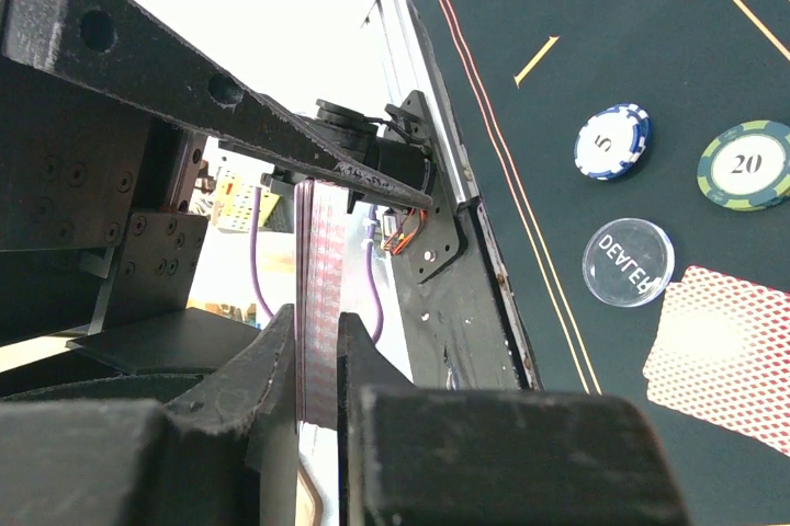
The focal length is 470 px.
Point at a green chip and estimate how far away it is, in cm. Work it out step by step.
Location: (754, 164)
Opposite edges: (754, 121), (754, 209)
Size in the image = 209 − 121 = 88 px
Real size ≈ 4.1 cm
Distance = focal length × real size / size in the image = 470 × 4.1 / 88 = 21.9 cm
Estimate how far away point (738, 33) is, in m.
0.229
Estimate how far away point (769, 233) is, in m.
0.208
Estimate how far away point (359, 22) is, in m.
0.652
